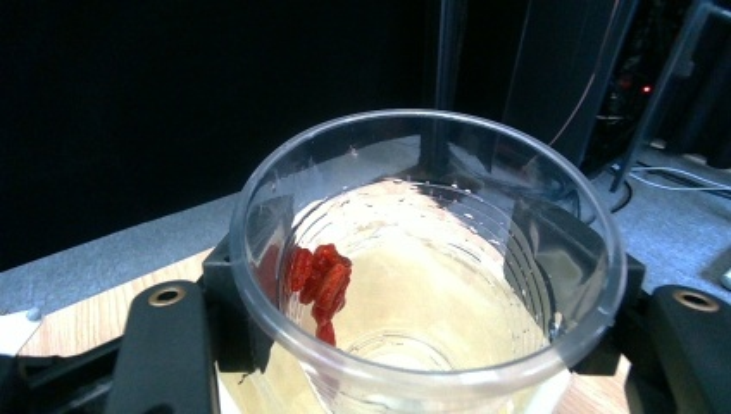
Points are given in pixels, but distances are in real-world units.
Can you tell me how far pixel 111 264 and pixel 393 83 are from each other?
3.683 feet

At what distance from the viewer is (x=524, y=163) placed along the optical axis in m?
0.10

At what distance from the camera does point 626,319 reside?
0.07 m

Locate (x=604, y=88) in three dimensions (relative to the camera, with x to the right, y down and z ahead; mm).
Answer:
(756, -372, 1176)

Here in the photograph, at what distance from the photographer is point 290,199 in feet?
0.33

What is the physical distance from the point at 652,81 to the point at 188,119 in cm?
174.8

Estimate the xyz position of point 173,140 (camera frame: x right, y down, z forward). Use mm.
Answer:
(-556, -192, 1083)

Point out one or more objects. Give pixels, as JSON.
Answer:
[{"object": "clear plastic cup", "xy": [431, 259]}]

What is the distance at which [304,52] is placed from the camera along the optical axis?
1.12 meters

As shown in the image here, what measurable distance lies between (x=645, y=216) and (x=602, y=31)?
736mm

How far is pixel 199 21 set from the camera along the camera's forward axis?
3.121ft

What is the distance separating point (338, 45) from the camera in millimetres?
1167

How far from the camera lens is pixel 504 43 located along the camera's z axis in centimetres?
114.2

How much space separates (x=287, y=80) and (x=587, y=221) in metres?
1.17

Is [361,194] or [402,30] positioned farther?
[402,30]

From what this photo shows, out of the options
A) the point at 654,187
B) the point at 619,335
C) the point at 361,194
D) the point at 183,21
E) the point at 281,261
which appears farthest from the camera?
the point at 654,187

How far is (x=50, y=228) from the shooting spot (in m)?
1.05

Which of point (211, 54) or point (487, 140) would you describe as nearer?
point (487, 140)
